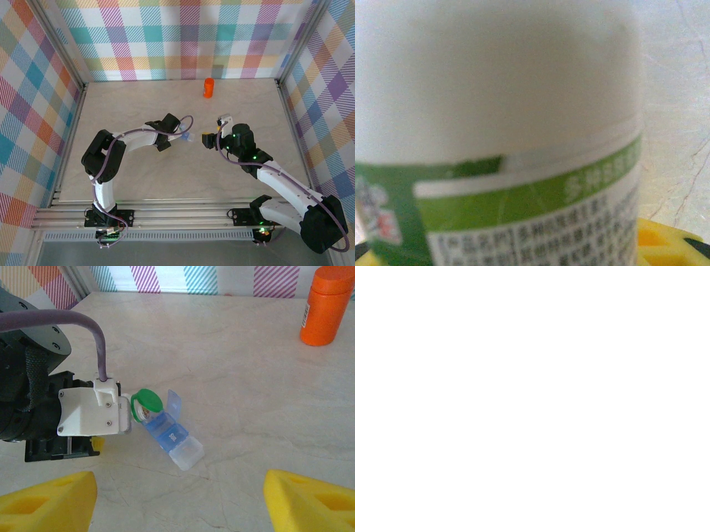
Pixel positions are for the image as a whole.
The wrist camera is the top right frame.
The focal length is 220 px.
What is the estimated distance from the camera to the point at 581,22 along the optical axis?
0.239 feet

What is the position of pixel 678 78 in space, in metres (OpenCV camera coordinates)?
(0.051, -0.019, 0.074)

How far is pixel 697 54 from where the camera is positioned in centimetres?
7.0

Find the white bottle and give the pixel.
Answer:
(499, 83)

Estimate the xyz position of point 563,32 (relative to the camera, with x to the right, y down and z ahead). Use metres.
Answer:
(0.011, -0.034, 0.072)

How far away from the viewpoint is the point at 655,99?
7.8cm

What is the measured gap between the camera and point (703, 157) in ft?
0.253

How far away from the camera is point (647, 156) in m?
0.085

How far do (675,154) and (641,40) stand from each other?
0.044 m

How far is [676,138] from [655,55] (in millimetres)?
31

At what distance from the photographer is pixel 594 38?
0.249 feet

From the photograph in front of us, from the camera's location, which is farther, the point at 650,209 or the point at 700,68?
the point at 650,209

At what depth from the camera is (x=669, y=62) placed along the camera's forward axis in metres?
0.073

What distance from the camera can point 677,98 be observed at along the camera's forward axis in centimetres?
7.5

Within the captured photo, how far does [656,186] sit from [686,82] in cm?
4.1

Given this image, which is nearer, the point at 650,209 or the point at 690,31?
the point at 690,31
